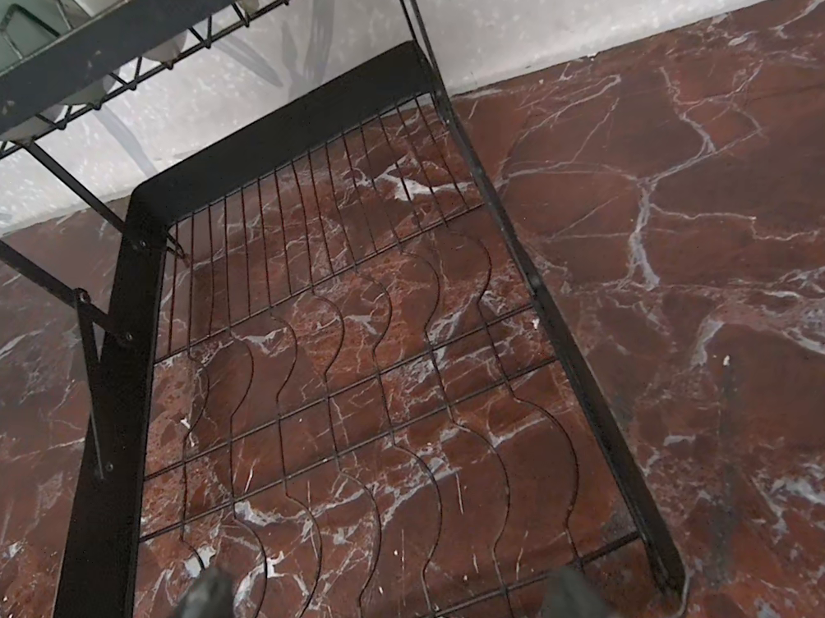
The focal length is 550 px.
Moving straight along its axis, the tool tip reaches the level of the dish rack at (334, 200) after 16.0 in.
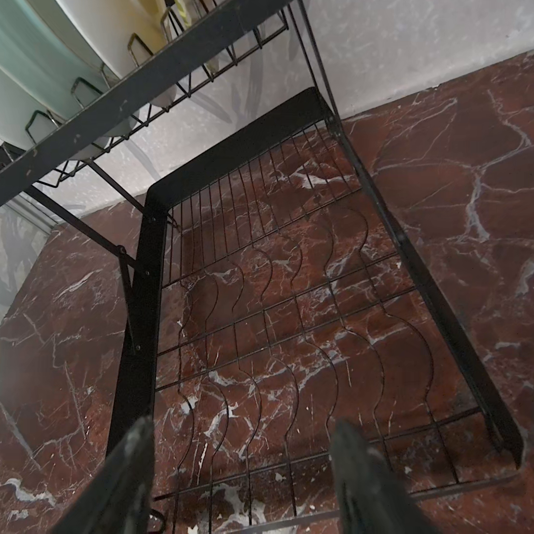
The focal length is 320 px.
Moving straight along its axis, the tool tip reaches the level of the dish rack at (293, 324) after 8.1 in.
